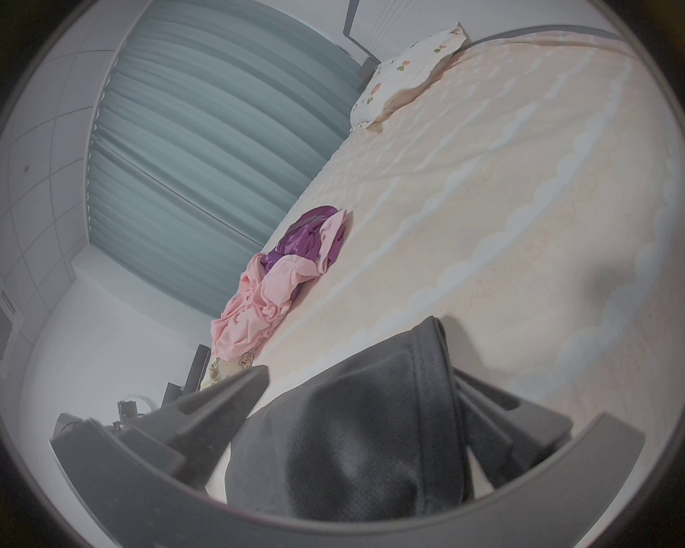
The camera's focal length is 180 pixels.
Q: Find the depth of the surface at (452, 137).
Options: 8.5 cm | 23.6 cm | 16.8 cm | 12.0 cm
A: 16.8 cm
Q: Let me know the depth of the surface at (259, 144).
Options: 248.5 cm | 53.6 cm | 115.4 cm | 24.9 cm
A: 115.4 cm
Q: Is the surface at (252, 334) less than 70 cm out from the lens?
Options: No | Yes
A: Yes
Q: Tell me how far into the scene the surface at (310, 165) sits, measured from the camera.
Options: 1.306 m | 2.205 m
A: 1.306 m
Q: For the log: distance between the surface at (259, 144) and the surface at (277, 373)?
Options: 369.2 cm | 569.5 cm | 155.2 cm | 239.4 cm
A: 155.2 cm
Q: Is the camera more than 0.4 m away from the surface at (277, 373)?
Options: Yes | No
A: No
